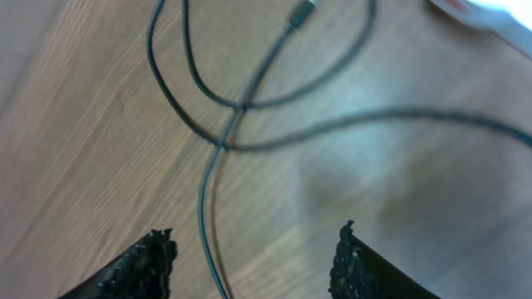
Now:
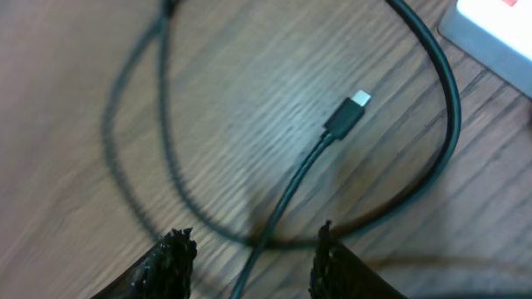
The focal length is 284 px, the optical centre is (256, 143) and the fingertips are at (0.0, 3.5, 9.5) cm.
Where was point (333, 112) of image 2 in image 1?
[294, 9]
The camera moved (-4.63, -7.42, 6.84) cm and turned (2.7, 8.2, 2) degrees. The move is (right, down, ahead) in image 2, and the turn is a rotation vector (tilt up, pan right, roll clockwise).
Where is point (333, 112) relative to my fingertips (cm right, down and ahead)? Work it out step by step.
Match in image 1: (294, 9)
Lens distortion: small
Without the rotation = (294, 9) rotated by (-2.7, -8.2, -2) degrees = (248, 25)
Parallax in y = 25 - 112 = -87 px
Pixels from centre = 25 - 143 = -118 px
Depth = (focal length · move down - pixels from centre · move ahead) / parallax = (284 · (-7.42) - (-118) · 6.84) / (-87) = (-2107.28 - (-807.12)) / (-87) = -1300.16 / (-87) = 14.9 cm
Right of the camera = (x - centre x) · depth / focal length = (333 - 256) · 14.9 / 284 = 4.0 cm
Down from the camera = (y - centre y) · depth / focal length = (112 - 143) · 14.9 / 284 = -1.6 cm
From the fingertips = (right, down, depth) - fingertips = (4.0, -1.6, 14.9) - (0.0, 3.5, 9.5) = (4.0, -5.1, 5.4) cm
Between the fingers? no
